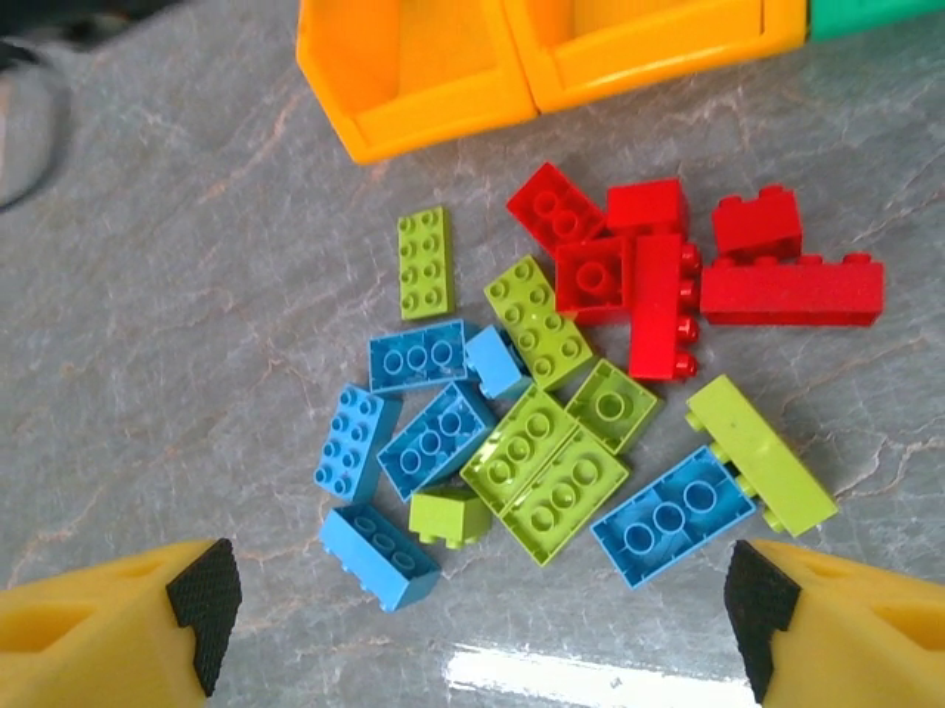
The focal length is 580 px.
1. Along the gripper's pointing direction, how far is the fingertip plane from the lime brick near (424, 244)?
262 mm
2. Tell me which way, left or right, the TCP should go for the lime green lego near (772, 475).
Right
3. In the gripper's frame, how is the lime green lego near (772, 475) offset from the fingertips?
112 mm right / 67 mm down / 107 mm forward
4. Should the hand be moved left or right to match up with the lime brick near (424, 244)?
Left
